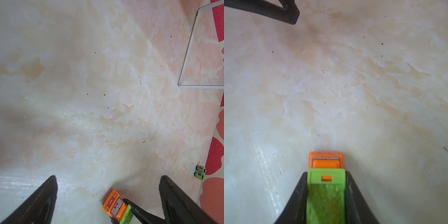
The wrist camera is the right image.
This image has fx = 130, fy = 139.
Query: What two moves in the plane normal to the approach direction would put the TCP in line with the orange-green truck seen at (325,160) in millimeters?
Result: right 0; up 9
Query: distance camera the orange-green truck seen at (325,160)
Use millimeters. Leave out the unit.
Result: 98
